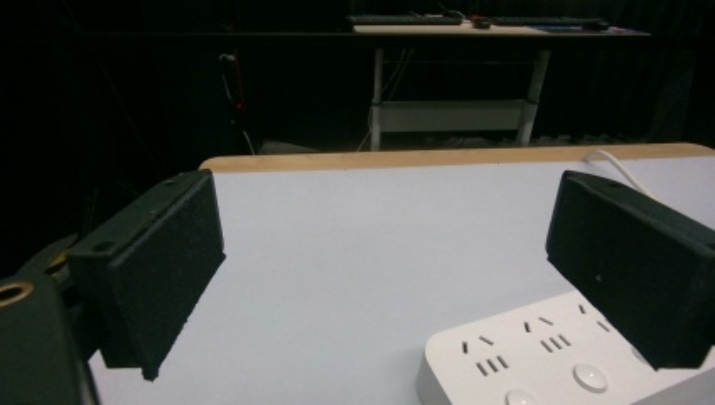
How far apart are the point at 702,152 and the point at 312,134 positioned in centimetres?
167.0

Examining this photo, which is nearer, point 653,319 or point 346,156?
point 653,319

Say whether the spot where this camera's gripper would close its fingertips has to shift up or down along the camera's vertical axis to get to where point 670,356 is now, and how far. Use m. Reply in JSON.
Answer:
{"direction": "down", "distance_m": 0.022}

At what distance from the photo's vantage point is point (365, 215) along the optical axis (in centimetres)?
37.0

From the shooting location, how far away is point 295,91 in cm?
191.5

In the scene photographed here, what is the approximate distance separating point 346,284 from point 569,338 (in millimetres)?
150

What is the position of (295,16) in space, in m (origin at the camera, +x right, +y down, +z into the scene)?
(-0.277, -0.859, 1.683)

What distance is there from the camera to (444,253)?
31.7cm

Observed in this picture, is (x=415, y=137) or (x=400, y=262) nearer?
(x=400, y=262)

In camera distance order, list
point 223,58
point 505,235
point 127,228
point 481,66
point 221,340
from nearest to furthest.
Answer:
1. point 127,228
2. point 221,340
3. point 505,235
4. point 223,58
5. point 481,66

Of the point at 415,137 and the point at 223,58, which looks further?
the point at 415,137

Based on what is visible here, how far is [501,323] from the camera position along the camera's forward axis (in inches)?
8.31

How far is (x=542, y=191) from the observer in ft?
1.364

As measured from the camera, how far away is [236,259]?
30.6cm

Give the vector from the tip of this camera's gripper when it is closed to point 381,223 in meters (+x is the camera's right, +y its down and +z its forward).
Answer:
(0.015, 0.015, 0.243)

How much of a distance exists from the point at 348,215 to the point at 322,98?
65.18 inches

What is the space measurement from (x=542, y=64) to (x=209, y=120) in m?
1.478

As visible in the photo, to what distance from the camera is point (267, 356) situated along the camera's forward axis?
0.225 meters

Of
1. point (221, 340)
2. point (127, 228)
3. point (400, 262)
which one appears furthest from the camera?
point (400, 262)

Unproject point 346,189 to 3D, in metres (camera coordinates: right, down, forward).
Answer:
(-0.011, -0.013, 0.417)

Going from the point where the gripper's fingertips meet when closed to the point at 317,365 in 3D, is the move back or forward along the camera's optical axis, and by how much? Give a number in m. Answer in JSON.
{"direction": "forward", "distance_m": 0.108}

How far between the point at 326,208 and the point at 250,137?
1698 mm

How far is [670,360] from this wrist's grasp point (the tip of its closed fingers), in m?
0.069

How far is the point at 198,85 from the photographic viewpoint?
1.478 meters

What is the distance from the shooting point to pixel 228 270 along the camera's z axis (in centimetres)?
29.3

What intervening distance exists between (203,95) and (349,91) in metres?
0.721

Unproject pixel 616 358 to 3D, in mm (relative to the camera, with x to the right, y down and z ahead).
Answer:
(138, 83, 192)
